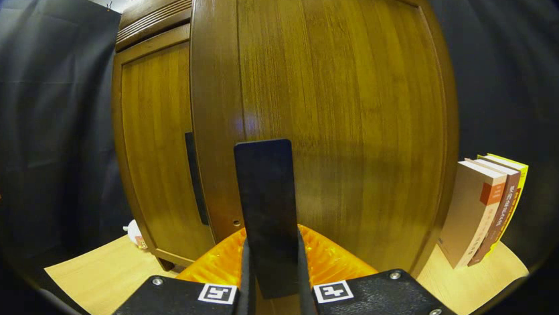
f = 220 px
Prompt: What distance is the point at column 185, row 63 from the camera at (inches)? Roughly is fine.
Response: 11 inches

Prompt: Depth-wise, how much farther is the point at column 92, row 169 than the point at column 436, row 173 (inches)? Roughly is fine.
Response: 22 inches

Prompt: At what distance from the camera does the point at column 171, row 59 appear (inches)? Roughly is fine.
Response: 11 inches

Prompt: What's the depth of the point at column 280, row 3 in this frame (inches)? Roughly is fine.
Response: 6 inches

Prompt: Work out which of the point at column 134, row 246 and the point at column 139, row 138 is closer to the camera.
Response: The point at column 139, row 138

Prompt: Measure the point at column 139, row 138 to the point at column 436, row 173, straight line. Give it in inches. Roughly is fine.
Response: 19 inches

